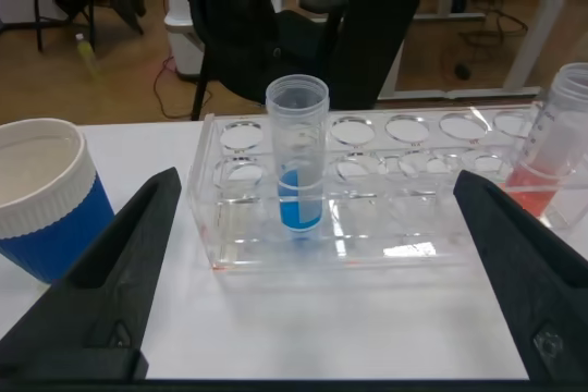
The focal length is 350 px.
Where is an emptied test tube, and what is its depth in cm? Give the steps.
Pixel: (297, 99)
Edges: (273, 153), (323, 153)
Apparent size = 323 - 273 = 50 px
Physical size: about 2.6 cm
Distance = focal length * physical size / apparent size = 350 * 2.6 / 50 = 18.2 cm
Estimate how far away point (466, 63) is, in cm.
188.0
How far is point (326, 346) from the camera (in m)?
0.203
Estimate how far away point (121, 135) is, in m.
0.345
